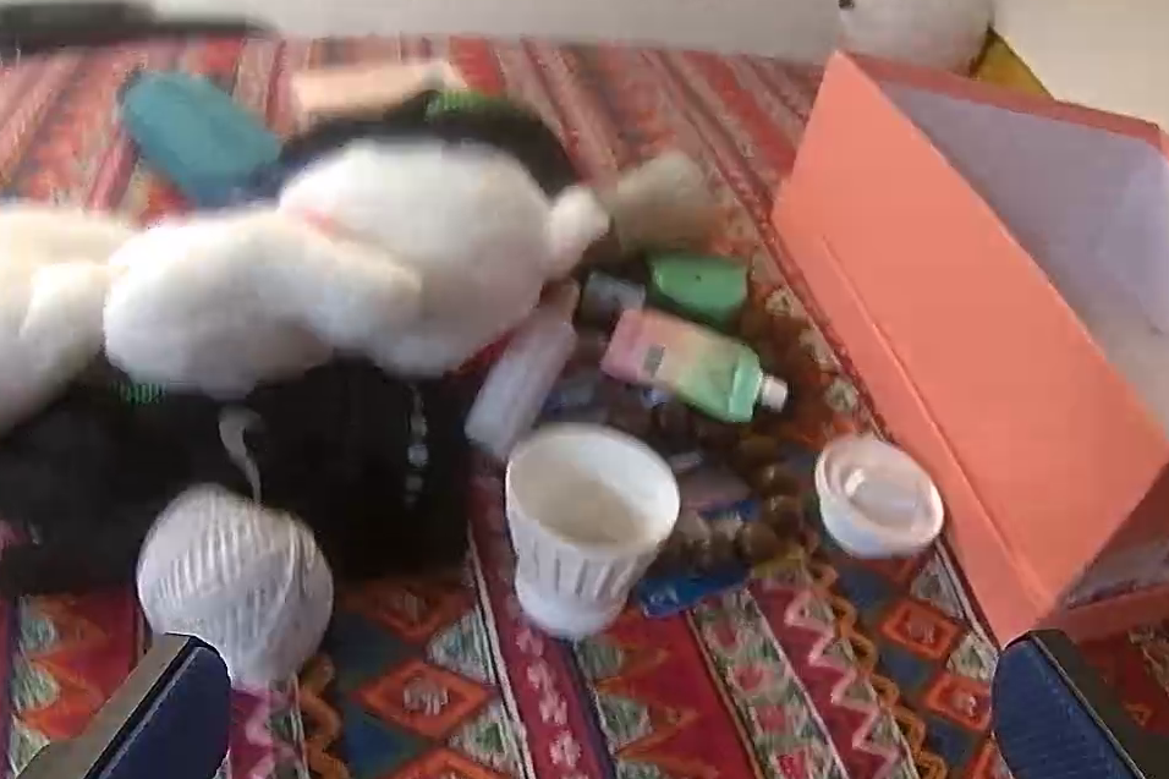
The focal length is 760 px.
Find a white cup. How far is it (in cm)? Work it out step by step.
Location: (593, 504)
Endpoints: (510, 531), (670, 531)
Span in pixels = 670 - 510 = 160 px
True span: about 5.7 cm
Depth = focal length * true span / span in pixels = 760 * 5.7 / 160 = 27.1 cm
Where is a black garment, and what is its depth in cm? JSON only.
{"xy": [362, 455], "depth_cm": 32.8}
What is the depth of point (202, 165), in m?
0.46
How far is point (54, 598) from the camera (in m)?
0.26
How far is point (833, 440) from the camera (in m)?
0.37
